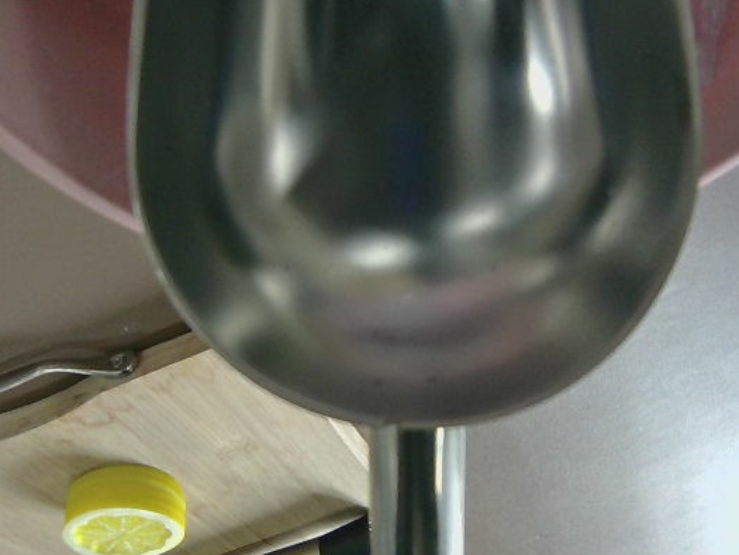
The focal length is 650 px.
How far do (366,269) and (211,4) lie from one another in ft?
0.184

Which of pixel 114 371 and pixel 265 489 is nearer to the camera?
pixel 114 371

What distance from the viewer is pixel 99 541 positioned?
1.074 ft

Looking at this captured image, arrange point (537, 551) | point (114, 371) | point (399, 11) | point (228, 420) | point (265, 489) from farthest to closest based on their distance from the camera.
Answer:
point (537, 551) > point (265, 489) > point (228, 420) > point (114, 371) > point (399, 11)

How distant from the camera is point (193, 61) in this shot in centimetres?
12.0

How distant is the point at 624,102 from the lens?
125 mm

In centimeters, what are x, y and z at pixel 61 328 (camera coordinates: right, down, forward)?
(-13.3, 2.2, 27.7)

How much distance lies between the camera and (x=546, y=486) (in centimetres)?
43.7

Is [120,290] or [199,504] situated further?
[199,504]

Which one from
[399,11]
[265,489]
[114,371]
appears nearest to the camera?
[399,11]

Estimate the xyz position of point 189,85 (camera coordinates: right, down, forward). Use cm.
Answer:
(-3.3, -3.6, 12.1)

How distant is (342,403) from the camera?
0.118m

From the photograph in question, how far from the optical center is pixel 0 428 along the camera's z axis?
298mm

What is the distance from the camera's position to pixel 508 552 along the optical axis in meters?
0.502

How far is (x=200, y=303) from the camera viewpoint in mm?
125

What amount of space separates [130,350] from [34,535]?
14.8cm

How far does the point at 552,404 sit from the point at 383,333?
283mm

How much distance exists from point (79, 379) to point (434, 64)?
24.6 centimetres

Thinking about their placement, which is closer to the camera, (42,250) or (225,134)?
(225,134)

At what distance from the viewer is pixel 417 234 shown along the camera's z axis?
116 millimetres

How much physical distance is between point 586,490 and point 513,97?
39.6 cm

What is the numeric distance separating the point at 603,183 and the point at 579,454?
0.329 m

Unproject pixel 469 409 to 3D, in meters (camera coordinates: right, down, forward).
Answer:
(0.018, 0.024, 0.116)
